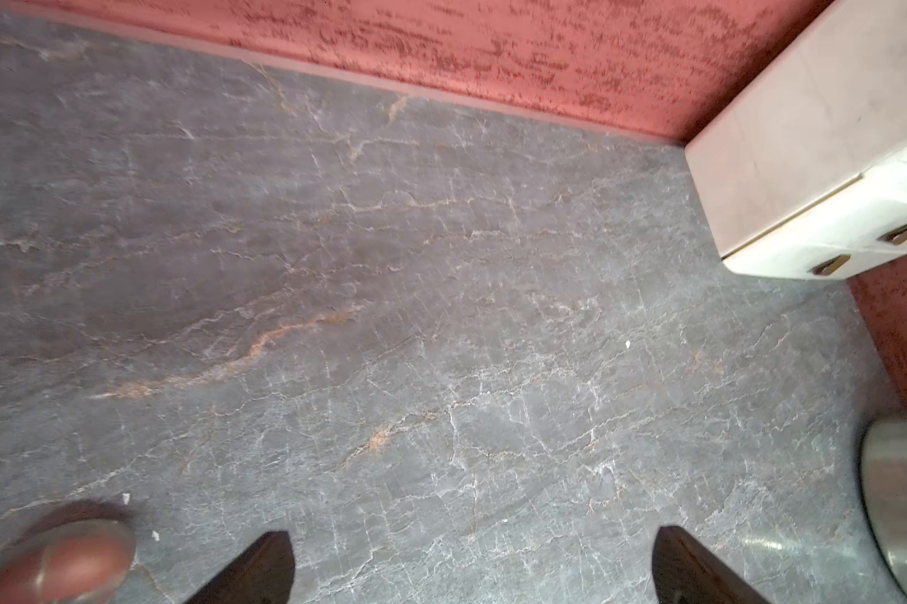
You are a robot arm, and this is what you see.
Which direction and how far sideways to align the fingertips with the spoon at (38,586)? No need to be exact. Tell me briefly. Just about 225mm left.
How far up or down in the gripper frame must the TCP shift to be aligned with the spoon at (38,586)? No need to be exact. Tell me briefly. The spoon at (38,586) is 110mm down.
In the approach direction, what's the distance between the fingertips and the spoon at (38,586)? No need to be exact. Tell me briefly. Approximately 56mm.
